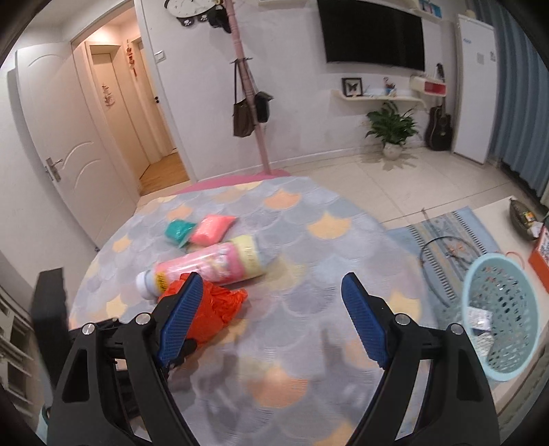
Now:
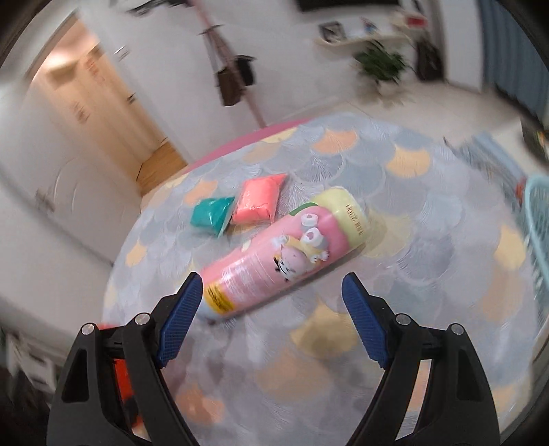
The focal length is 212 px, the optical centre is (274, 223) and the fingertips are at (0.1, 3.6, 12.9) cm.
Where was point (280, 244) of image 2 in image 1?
[203, 259]
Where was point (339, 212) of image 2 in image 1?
[241, 250]
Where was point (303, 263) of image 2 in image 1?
[213, 274]
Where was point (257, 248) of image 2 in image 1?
[191, 259]
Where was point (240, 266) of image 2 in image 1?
[178, 267]
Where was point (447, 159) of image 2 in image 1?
[366, 229]
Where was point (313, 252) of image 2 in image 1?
[220, 269]
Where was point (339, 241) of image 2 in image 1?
[238, 267]
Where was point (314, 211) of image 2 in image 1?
[229, 245]
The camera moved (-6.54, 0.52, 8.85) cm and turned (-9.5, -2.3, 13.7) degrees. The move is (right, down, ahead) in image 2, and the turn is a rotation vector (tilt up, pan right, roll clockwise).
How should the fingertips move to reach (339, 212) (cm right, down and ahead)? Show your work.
In image 1: (241, 250)
Lens distortion: small
Corrected for the turn = (241, 250) rotated by (9.5, 2.3, -13.7) degrees = (253, 221)
Shift in x = 253 - 339 = -86 px
Pixels from centre = 253 - 274 = -21 px
Depth = (focal length * move right - pixels from centre * move ahead) / shift = (212 * (-6.54) - (-21) * 8.85) / (-86) = (-1386.48 - (-185.85)) / (-86) = -1200.63 / (-86) = 14.0 cm
Right of the camera: about 4.5 cm
Down from the camera: about -0.7 cm
Offset = (right, down, depth) - fingertips = (4.5, -0.7, 14.0) - (0.1, 3.6, 12.9) = (4.4, -4.3, 1.1) cm
Between the fingers? no
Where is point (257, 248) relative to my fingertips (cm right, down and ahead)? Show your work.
In image 1: (191, 259)
Lens distortion: too large to triangulate
Estimated depth: about 14.7 cm
Right of the camera = (x - centre x) * depth / focal length = (257 - 274) * 14.7 / 212 = -1.2 cm
Down from the camera = (y - centre y) * depth / focal length = (248 - 223) * 14.7 / 212 = 1.7 cm
Offset = (right, down, depth) - fingertips = (-1.2, 1.7, 14.7) - (0.1, 3.6, 12.9) = (-1.3, -1.9, 1.8) cm
Between the fingers? no
